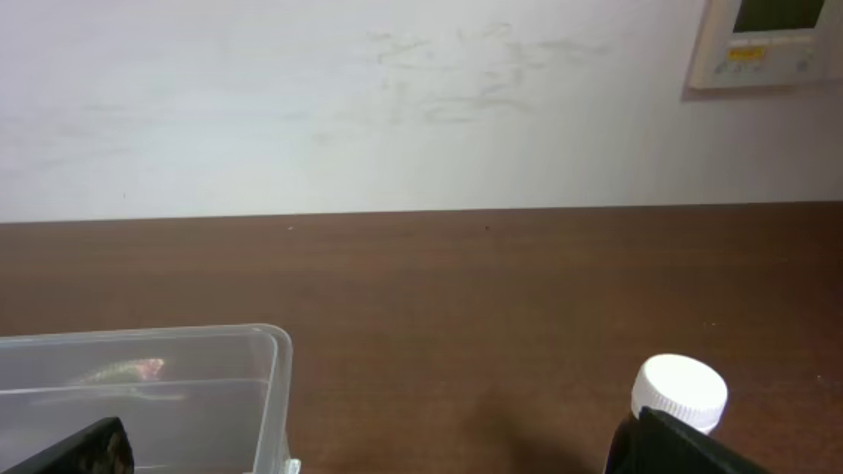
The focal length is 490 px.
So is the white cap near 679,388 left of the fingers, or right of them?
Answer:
The white cap near 679,388? right.
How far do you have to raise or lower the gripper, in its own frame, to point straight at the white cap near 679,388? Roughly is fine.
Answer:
You'd move 5 cm down.
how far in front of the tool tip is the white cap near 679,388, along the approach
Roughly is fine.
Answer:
8 cm ahead.
